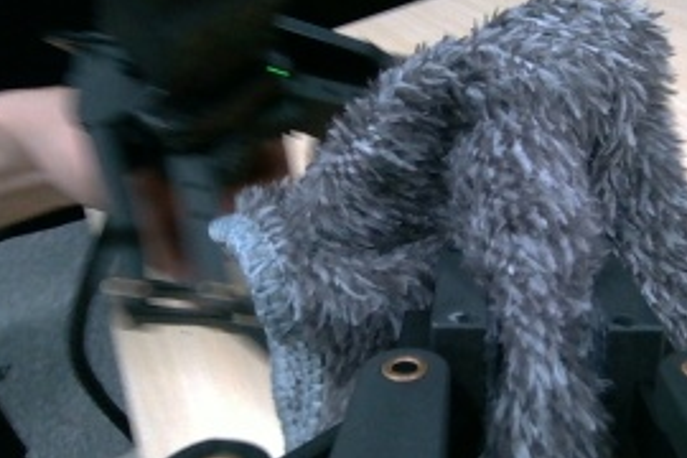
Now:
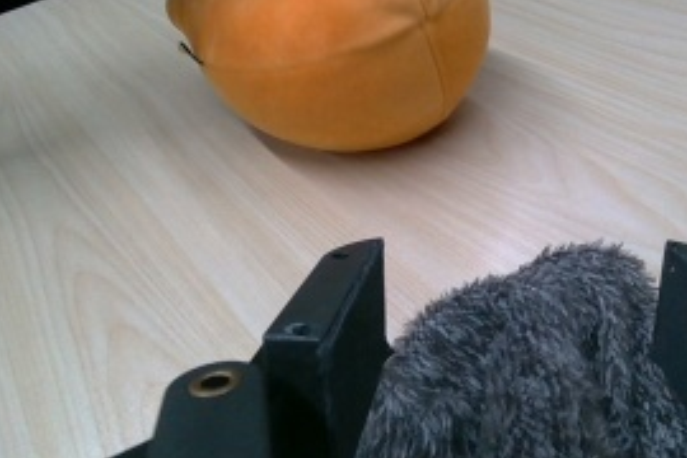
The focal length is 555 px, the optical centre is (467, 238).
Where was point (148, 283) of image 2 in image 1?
hidden
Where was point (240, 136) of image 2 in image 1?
hidden
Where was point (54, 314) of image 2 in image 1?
out of view
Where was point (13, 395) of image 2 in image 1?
out of view
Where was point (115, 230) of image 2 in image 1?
hidden
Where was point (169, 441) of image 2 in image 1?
on the gripper
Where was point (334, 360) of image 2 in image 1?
on the gripper
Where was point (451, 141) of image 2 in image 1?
out of view
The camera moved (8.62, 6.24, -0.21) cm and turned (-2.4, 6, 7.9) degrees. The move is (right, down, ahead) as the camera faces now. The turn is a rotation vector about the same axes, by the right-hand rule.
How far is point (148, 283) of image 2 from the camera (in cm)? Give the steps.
In image 1: hidden, so can't triangulate
Depth ≈ 22.4 cm
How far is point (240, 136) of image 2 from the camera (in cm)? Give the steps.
In image 1: hidden, so can't triangulate
Depth ≈ 29.3 cm
